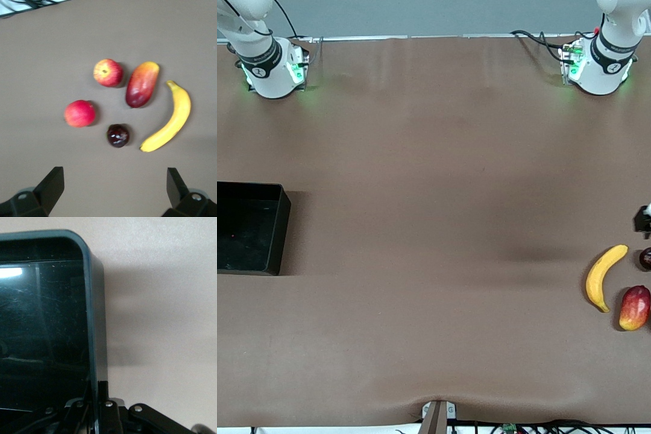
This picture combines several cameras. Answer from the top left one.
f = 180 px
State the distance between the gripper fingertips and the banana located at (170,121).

Something like 28.0 centimeters.

